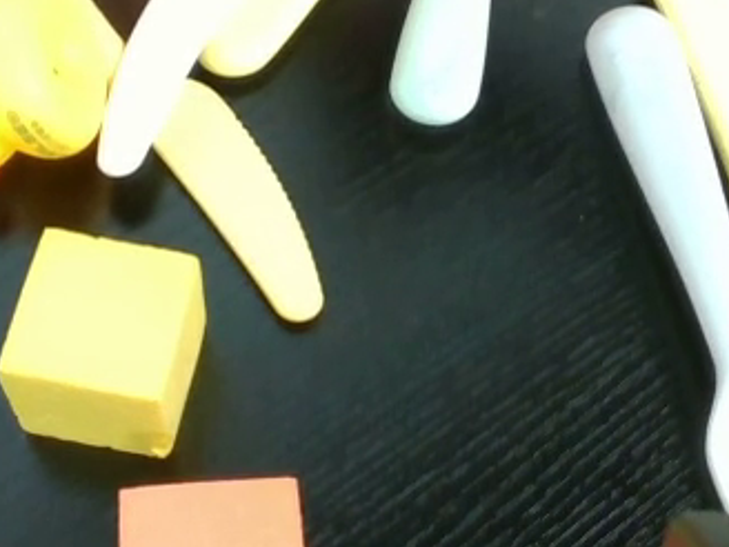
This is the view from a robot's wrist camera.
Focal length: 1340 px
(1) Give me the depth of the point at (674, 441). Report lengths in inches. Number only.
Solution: 12.1
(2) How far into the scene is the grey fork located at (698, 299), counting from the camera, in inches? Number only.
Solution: 12.8
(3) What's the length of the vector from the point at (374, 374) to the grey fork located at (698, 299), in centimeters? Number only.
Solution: 7.8
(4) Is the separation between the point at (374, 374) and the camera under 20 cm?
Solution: nope
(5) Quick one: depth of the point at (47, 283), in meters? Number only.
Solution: 0.278
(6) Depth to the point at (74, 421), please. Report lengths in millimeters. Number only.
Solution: 287
